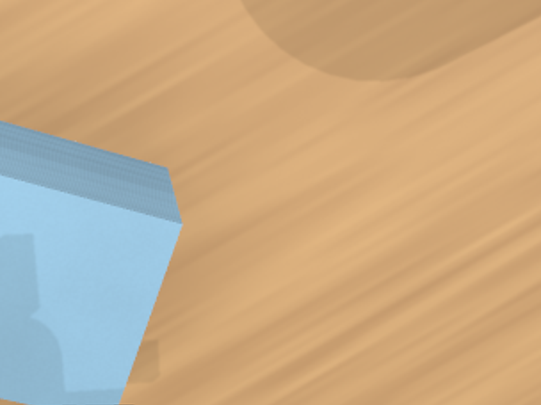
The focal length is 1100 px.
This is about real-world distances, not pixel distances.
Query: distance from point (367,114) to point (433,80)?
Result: 0.018 m.
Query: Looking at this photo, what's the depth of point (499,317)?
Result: 0.289 m.
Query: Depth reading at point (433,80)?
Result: 0.263 m.
